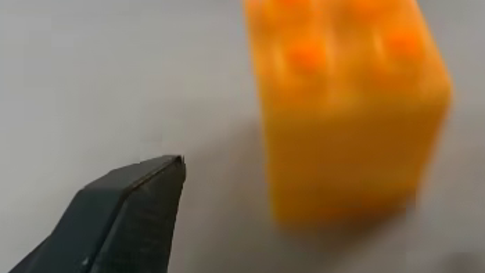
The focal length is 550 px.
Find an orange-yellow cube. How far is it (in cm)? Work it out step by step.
Location: (345, 90)
Opposite edges: (259, 105), (449, 79)
Apparent size = √((449 − 259)² + (105 − 79)²) = 192 px
Physical size ≈ 3.2 cm
Distance from the camera = focal length × physical size / apparent size = 550 × 3.2 / 192 = 9.2 cm
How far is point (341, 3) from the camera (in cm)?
10.0
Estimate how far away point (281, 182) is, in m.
0.10
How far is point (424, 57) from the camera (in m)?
0.09
